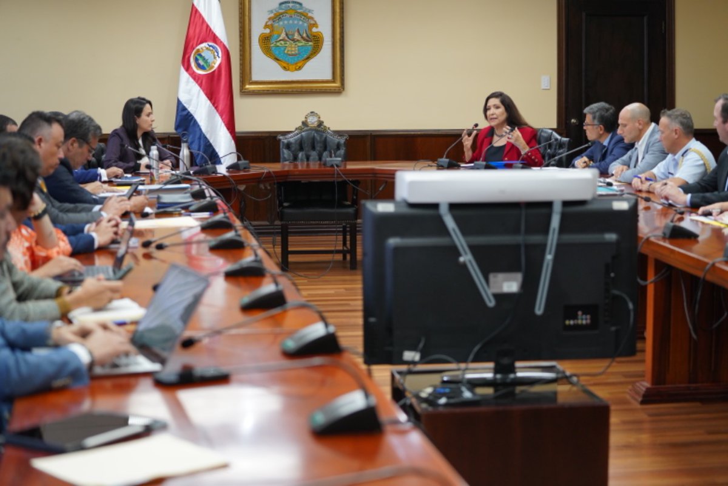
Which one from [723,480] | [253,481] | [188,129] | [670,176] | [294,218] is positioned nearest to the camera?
[253,481]

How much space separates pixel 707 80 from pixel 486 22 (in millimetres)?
1969

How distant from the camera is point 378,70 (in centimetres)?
789

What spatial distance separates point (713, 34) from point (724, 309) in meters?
5.27

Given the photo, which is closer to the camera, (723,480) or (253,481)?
(253,481)

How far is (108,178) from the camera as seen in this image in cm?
563

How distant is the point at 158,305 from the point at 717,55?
721 cm

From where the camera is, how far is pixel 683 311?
3.40 meters

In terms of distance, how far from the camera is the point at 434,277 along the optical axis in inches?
79.4

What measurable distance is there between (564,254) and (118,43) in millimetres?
6371

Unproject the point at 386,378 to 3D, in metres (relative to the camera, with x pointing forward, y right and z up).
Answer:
(3.76, 0.09, -0.54)

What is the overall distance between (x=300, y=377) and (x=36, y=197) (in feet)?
5.31

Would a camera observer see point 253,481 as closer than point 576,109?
Yes

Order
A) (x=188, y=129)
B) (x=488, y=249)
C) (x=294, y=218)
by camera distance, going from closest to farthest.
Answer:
(x=488, y=249) < (x=294, y=218) < (x=188, y=129)

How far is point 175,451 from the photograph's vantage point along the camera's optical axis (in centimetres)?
130

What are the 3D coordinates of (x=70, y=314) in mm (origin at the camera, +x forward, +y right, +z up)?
(2127, -665, -163)

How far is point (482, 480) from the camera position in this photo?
216 cm

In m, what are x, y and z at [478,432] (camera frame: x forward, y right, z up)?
(2.13, 0.26, -0.43)

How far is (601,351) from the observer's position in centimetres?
212

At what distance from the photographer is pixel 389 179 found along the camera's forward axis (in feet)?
20.3

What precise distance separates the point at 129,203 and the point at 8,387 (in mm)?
2478

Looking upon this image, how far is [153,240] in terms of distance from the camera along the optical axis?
10.5 ft

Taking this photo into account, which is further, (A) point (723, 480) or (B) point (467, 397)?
(A) point (723, 480)
